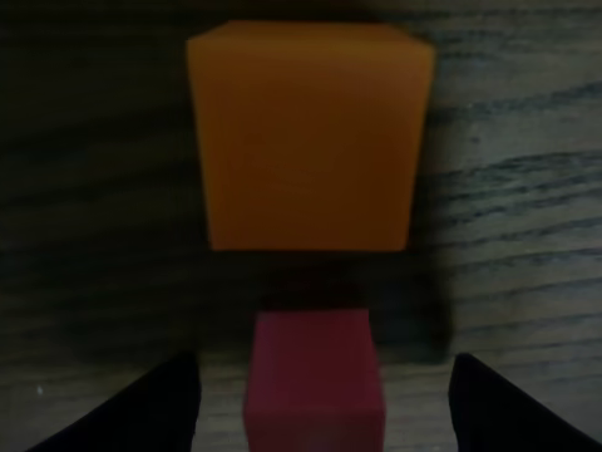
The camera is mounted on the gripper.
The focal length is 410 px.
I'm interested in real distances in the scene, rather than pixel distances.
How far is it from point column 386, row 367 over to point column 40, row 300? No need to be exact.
0.08 m or so.
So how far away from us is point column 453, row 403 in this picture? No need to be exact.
0.09 m, roughly.
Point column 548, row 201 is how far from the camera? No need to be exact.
About 0.08 m.
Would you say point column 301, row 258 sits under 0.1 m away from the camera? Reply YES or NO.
YES
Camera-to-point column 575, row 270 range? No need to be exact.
The depth is 0.09 m.
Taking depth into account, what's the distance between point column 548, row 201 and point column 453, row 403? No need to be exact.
Best guess: 0.05 m.
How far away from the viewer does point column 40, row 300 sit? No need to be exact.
I'd say 0.09 m.
